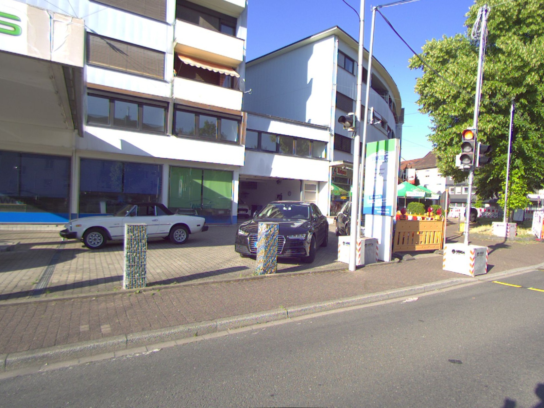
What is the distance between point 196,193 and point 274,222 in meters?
11.7

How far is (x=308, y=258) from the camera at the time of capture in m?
8.01

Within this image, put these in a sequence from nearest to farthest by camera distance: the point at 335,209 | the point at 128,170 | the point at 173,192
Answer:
the point at 128,170 < the point at 173,192 < the point at 335,209

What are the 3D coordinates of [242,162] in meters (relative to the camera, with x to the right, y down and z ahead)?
(-1.60, -2.20, 18.61)

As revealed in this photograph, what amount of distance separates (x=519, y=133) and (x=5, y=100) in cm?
2032

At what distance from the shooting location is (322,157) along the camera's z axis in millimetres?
21186

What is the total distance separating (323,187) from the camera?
21.5 metres

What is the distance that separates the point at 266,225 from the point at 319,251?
348cm

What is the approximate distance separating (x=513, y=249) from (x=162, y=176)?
15004 millimetres

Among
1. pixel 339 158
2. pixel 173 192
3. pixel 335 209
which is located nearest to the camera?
pixel 173 192

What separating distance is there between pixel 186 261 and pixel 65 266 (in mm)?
2274

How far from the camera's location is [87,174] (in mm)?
15196

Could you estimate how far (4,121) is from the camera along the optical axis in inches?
521

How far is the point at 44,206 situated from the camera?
47.5 feet

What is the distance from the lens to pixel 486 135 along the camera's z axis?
15.8 m

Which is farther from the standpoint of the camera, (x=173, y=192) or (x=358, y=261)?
(x=173, y=192)

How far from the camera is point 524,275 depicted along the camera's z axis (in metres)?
7.20

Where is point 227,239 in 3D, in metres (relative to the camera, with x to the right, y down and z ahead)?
(-1.49, 1.15, 11.50)

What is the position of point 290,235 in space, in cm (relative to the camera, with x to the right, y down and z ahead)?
(42, 68, 759)

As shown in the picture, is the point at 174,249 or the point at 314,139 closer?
the point at 174,249

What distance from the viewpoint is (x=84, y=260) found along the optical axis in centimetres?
764

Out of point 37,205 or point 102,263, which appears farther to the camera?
point 37,205

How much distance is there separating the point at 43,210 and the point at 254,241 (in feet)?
37.5
